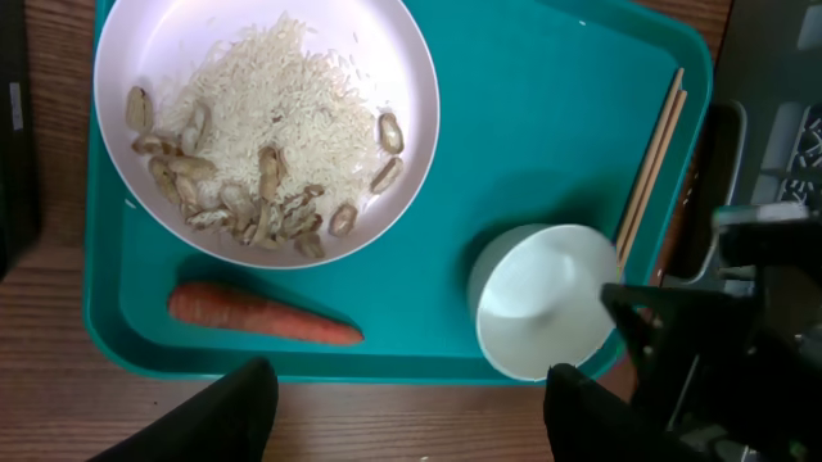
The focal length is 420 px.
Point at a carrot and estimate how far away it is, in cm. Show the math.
Location: (263, 315)
Edges: (170, 297), (360, 332)
Span in the image = sqrt((360 - 170)^2 + (332 - 297)^2) = 193 px
Physical span ≈ 12.3 cm
Distance = focal length * physical span / span in the image = 420 * 12.3 / 193 = 26.8 cm
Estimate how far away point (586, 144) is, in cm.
32.4
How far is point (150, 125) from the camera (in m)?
0.229
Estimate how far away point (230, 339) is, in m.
0.283
